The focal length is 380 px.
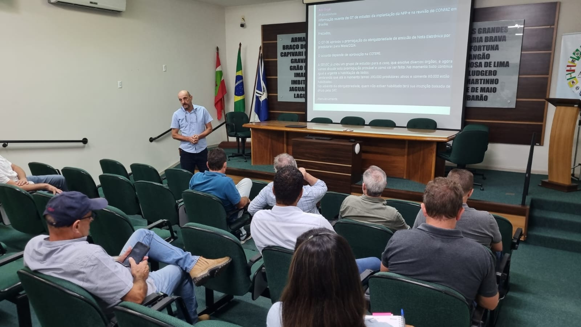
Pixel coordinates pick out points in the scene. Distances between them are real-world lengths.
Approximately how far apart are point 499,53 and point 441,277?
17.6 ft

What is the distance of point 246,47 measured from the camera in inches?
327

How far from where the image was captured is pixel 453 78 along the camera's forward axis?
19.9 feet

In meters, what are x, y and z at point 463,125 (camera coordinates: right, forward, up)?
(2.86, 6.21, 0.63)

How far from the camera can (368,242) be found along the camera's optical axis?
2.39m

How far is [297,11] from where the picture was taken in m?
7.59

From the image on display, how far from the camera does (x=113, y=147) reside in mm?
6262

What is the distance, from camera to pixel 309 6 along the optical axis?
716cm

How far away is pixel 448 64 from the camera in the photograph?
19.9ft

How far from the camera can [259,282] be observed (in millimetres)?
2244

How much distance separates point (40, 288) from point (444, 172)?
5321 mm

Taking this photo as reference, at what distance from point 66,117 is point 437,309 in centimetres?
572

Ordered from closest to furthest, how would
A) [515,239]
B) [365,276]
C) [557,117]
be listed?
[365,276]
[515,239]
[557,117]

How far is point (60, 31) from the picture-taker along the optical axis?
5.34m

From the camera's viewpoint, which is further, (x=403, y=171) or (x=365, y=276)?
(x=403, y=171)

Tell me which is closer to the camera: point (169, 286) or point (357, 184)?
point (169, 286)

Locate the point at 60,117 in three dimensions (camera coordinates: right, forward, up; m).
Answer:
(-3.34, 5.48, 0.67)

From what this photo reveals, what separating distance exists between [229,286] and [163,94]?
18.3 ft

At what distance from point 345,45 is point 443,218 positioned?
18.5 ft

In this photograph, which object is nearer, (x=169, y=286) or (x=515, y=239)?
(x=169, y=286)

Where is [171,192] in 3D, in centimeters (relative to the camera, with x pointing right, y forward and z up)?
(-100, 318, -25)

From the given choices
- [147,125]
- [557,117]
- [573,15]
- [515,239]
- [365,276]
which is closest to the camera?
[365,276]

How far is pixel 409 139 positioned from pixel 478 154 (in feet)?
3.01
